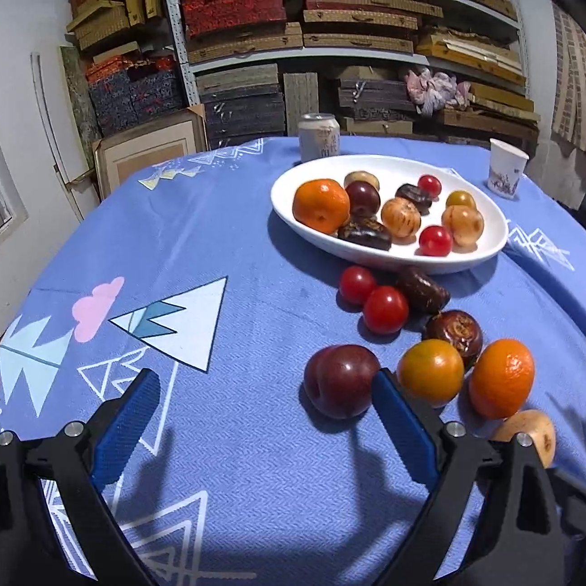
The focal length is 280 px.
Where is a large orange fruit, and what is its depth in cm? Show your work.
Position in the image: (322, 206)
Edge pixels: (295, 192), (349, 215)
Apparent size = sqrt((349 - 295)^2 + (215 - 192)^2) = 59 px
True size: about 4.6 cm
Depth = focal length * true size / apparent size = 280 * 4.6 / 59 = 21.8 cm
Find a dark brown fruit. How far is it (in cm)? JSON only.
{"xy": [427, 298], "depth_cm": 15.1}
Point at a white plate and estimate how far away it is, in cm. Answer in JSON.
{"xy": [392, 171], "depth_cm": 32.6}
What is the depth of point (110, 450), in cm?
6.5
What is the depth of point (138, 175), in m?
0.53
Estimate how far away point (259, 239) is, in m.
0.27
